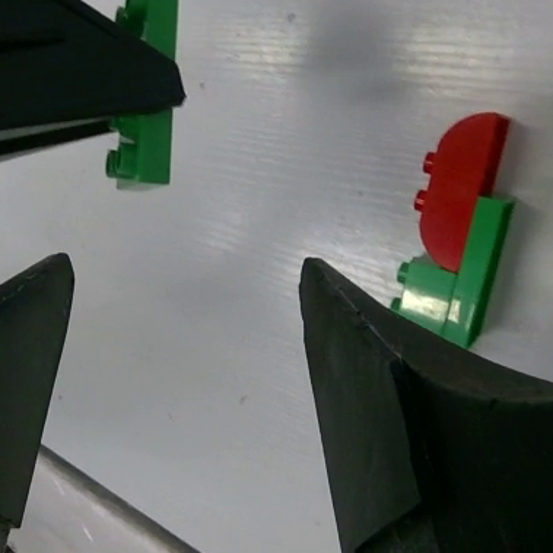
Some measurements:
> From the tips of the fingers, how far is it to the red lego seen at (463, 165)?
About 13.0 centimeters
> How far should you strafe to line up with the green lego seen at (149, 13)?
Left 1.1 centimeters
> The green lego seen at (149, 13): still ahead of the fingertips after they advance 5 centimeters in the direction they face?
Yes
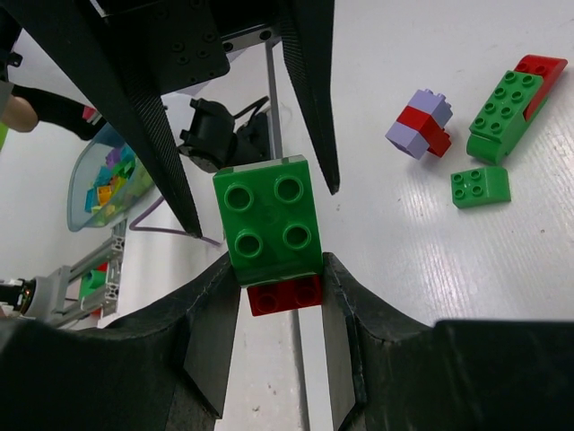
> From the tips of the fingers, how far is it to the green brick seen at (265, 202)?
About 3.7 centimeters
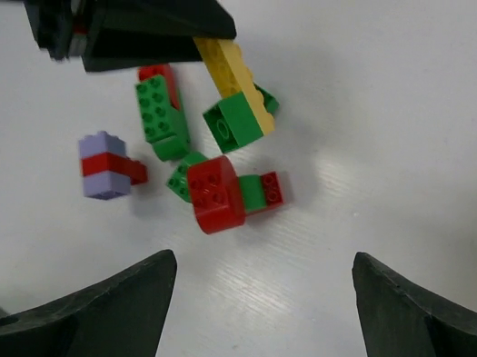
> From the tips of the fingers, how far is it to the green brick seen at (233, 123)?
About 10.9 centimeters
